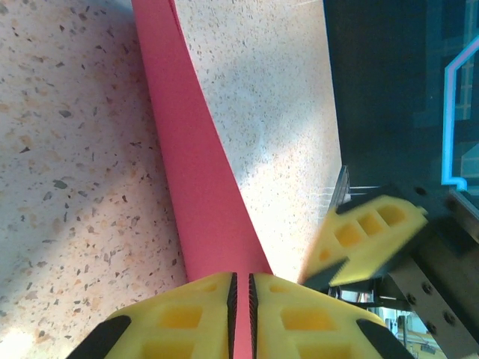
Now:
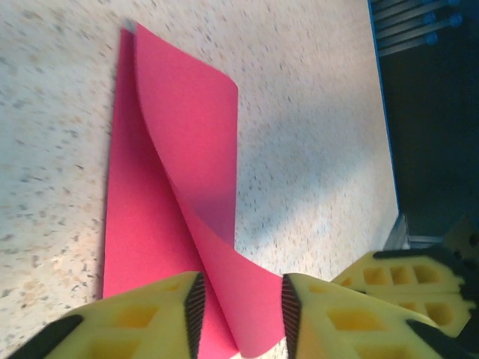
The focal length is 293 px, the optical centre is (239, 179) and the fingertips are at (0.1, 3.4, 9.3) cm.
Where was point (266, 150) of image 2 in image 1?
[222, 107]
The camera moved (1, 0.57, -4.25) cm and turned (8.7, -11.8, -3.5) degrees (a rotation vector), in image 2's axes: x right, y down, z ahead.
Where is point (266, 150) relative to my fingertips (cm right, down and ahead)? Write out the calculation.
In image 1: (222, 107)
Lens distortion: small
With the camera's turn undone = (222, 107) rotated by (-8.7, 11.8, 3.5) degrees = (285, 153)
Shift in x = 285 - 266 = 19 px
Pixels from centre = 285 - 239 = 46 px
Depth = (focal length * move right - pixels from centre * move ahead) / shift = (293 * 1 - 46 * (-4.25)) / 19 = (293 - (-195.5)) / 19 = 488.5 / 19 = 25.7 cm
Right of the camera = (x - centre x) * depth / focal length = (266 - 239) * 25.7 / 293 = 2.4 cm
Down from the camera = (y - centre y) * depth / focal length = (150 - 179) * 25.7 / 293 = -2.5 cm
From the fingertips = (right, down, depth) - fingertips = (2.4, -2.5, 25.7) - (0.1, 3.4, 9.3) = (2.3, -5.9, 16.4) cm
If I closed now, would that point be between the fingertips? no
